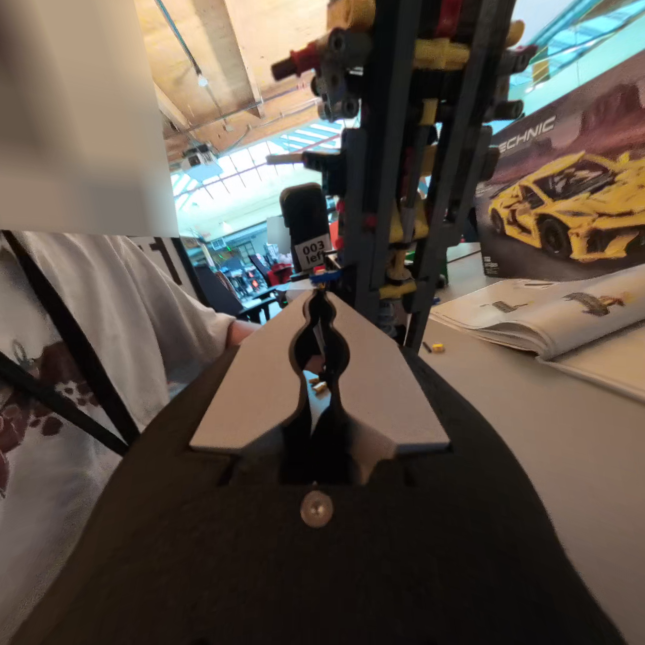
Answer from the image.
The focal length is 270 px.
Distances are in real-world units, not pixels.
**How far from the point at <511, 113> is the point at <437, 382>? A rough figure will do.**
Roughly 0.12m.

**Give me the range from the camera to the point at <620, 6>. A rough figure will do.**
Roughly 3.13m.

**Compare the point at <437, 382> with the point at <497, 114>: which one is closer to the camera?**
The point at <437, 382>.

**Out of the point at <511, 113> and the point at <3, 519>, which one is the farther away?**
The point at <3, 519>.

